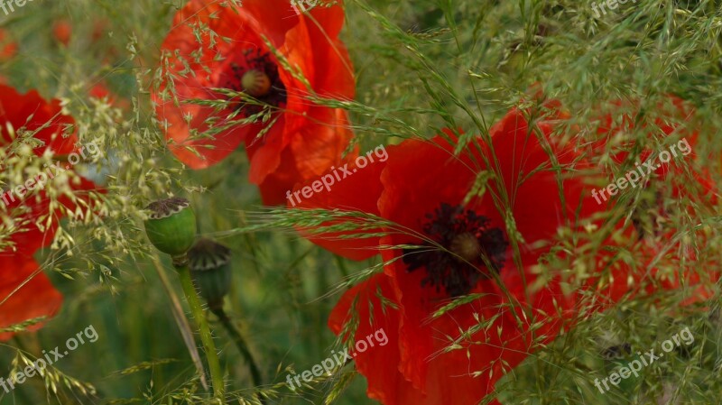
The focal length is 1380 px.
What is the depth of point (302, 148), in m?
0.33
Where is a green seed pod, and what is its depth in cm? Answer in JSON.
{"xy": [210, 271], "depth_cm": 33.1}
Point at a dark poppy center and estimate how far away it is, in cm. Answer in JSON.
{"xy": [458, 250], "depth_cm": 33.0}
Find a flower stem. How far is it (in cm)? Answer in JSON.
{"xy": [200, 326], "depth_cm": 28.7}
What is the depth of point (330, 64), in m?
0.33
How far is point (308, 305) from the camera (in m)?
0.38
